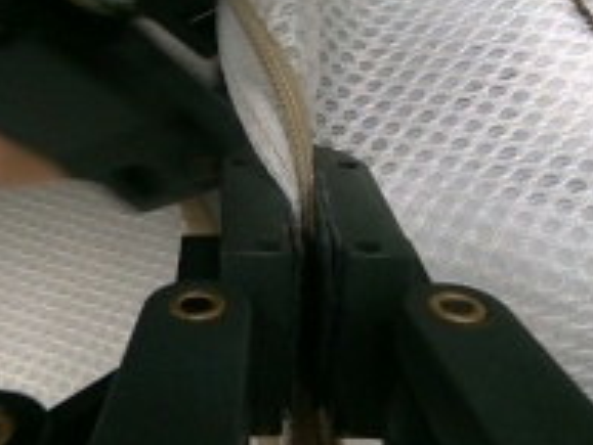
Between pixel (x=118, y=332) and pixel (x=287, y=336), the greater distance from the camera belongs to pixel (x=118, y=332).
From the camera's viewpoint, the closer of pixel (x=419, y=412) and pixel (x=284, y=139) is pixel (x=419, y=412).
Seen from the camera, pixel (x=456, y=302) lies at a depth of 7.6 cm.
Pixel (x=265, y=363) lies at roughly 8.1 cm from the camera.
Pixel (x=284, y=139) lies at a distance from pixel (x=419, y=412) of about 5.5 cm.
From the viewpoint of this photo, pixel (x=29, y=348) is 17.6 cm away.
